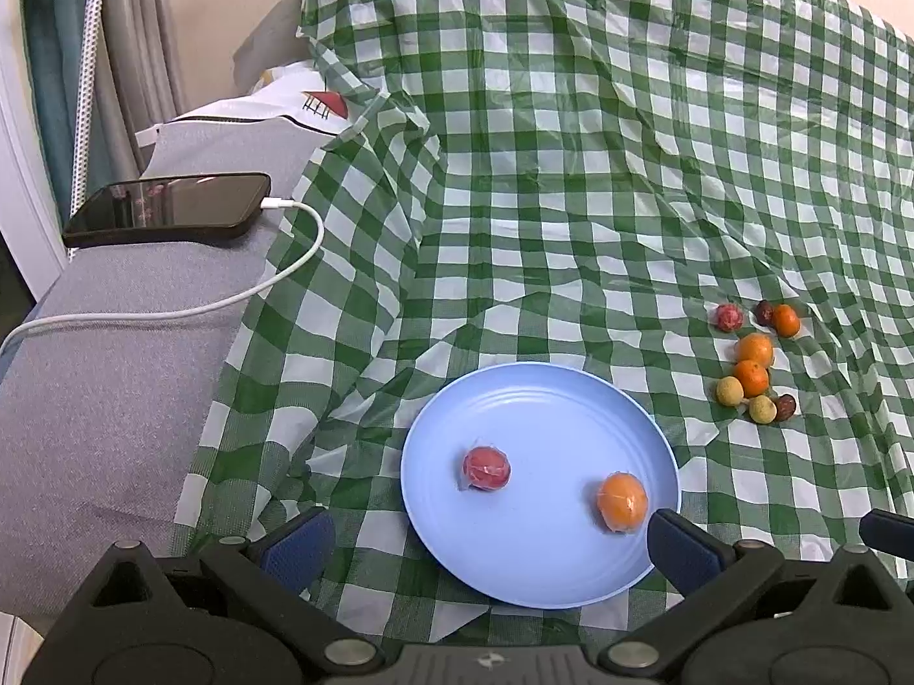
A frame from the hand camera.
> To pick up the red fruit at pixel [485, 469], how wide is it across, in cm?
About 3.4 cm
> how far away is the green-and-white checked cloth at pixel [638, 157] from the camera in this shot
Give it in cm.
About 54.7 cm
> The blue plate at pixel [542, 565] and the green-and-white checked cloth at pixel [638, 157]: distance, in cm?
About 50.8 cm
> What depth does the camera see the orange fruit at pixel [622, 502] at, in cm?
About 31.5 cm
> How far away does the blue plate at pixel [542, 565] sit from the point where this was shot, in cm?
About 30.6 cm
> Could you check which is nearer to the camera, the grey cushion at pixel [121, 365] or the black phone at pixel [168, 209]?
The grey cushion
